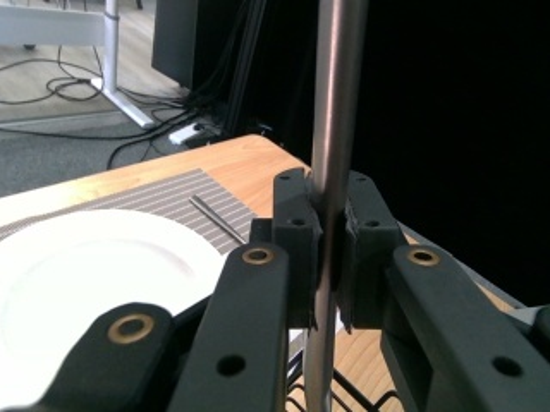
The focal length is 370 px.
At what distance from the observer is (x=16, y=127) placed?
5.144ft

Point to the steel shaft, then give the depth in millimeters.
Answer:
(336, 103), 79 millimeters

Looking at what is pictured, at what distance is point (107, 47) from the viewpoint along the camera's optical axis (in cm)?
181.9

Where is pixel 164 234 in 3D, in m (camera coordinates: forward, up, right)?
(0.386, -0.029, -0.112)

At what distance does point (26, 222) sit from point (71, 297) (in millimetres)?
117

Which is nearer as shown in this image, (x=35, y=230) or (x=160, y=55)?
(x=35, y=230)

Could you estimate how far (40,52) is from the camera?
2181mm

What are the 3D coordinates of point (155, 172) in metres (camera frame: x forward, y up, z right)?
(0.519, 0.046, -0.163)

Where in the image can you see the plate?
[61,290]

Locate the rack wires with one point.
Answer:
(342, 400)

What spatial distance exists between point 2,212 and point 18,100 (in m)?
1.673

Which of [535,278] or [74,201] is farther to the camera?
[535,278]

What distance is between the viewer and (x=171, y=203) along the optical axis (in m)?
0.476

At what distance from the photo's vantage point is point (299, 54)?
4.914 feet

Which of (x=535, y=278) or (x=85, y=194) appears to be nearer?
(x=85, y=194)

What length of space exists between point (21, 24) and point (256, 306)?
1980 mm

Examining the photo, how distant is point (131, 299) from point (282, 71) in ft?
4.642

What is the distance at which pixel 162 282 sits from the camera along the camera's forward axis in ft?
1.198

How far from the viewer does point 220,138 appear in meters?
1.791

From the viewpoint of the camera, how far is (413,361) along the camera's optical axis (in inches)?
2.79
